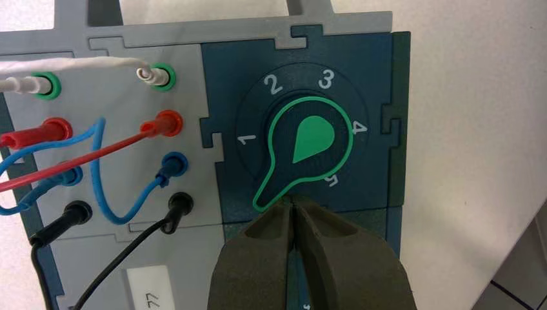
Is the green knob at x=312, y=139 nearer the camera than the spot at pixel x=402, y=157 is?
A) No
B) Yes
B
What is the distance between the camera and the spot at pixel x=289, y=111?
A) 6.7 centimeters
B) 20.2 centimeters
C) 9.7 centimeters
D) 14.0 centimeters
D
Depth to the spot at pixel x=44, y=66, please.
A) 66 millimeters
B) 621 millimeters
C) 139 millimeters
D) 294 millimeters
C
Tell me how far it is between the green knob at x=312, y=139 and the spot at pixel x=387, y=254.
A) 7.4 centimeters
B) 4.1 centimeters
A
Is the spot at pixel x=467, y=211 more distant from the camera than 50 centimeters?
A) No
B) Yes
A
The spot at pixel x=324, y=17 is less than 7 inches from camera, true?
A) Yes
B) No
A
